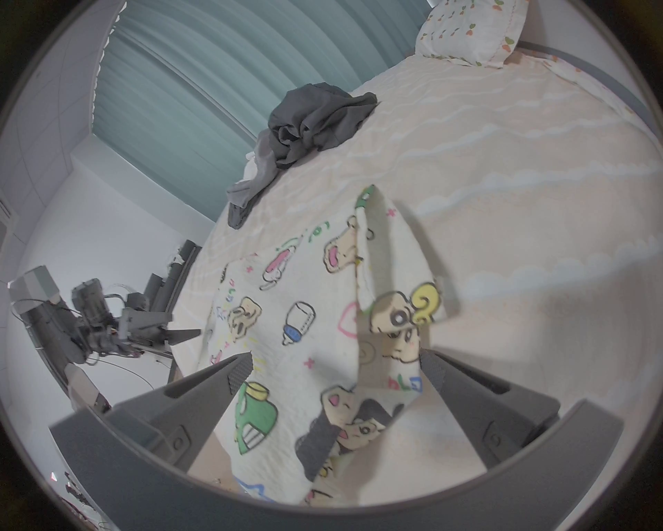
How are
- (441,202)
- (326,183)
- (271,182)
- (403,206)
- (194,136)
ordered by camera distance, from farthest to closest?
(194,136) → (271,182) → (326,183) → (403,206) → (441,202)

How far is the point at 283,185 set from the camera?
1.472 feet

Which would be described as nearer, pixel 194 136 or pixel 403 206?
pixel 403 206

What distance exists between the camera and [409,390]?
0.076m

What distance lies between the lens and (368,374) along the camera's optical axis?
0.100m

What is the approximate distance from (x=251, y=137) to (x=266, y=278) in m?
1.730

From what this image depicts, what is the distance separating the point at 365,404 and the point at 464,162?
0.206m

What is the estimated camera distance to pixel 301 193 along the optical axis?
0.319 metres

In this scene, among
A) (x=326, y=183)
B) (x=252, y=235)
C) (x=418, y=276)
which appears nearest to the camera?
(x=418, y=276)

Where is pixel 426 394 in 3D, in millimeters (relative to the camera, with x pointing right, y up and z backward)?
(54, -72, -80)

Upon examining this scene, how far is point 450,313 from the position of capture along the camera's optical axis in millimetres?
94

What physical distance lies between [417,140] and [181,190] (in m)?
2.809

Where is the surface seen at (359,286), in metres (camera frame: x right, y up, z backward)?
(0.016, -0.012, -0.100)

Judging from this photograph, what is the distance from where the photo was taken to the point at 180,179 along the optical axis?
66.28 inches

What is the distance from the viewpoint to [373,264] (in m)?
0.103

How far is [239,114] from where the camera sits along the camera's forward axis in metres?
1.106

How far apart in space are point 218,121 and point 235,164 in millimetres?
470

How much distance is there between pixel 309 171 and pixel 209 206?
2445 mm

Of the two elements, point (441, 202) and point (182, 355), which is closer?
point (441, 202)

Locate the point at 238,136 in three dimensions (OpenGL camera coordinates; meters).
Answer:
(-0.831, 1.158, -1.279)

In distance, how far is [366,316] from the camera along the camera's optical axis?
9.7 centimetres

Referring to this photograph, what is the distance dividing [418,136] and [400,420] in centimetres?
28.6

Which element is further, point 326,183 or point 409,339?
point 326,183
